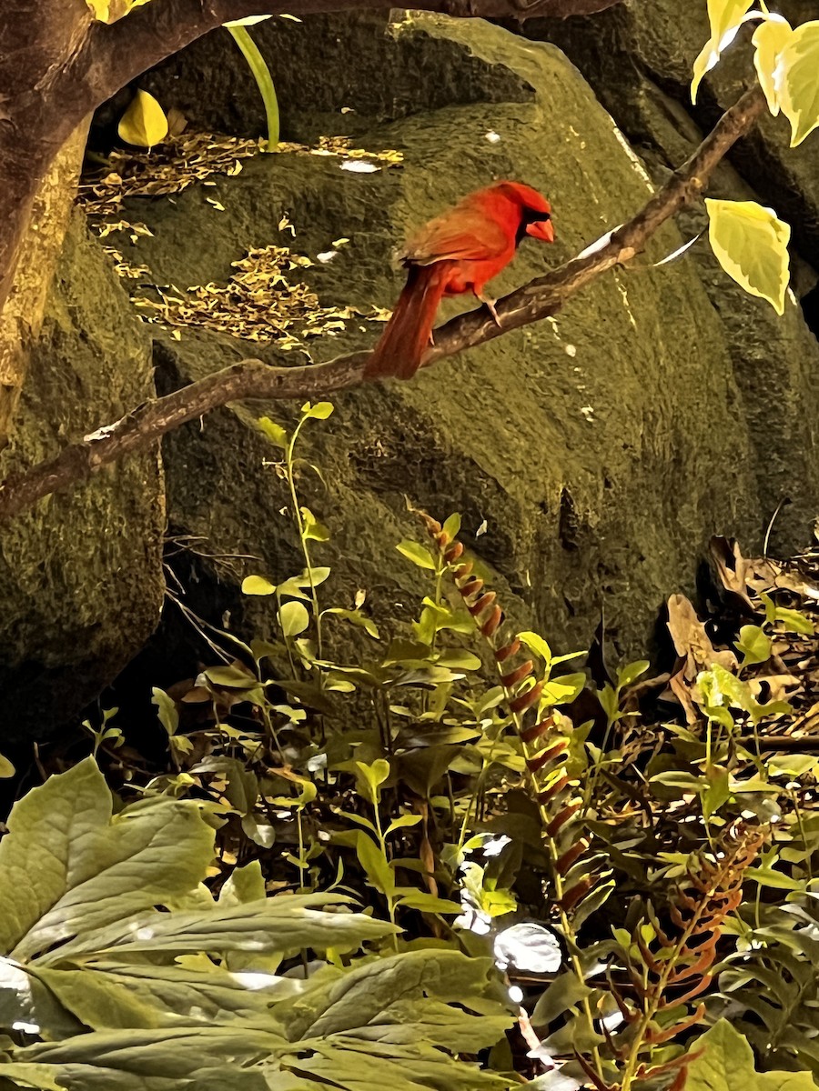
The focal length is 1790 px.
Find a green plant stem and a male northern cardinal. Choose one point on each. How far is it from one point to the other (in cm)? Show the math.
Green plant stem: pixel (302, 539), depth ≈ 149.0 cm
Male northern cardinal: pixel (455, 265), depth ≈ 149.7 cm
Gap across the image ≈ 26.3 cm
Depth gap = 149.7 − 149.0 = 0.7 cm
Straight-line distance = √(gap across the image² + depth gap²) = √(26.3² + 0.7²) = 26.3 cm
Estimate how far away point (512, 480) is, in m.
1.88
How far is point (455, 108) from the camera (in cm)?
222.9
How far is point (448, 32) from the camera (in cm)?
223.0
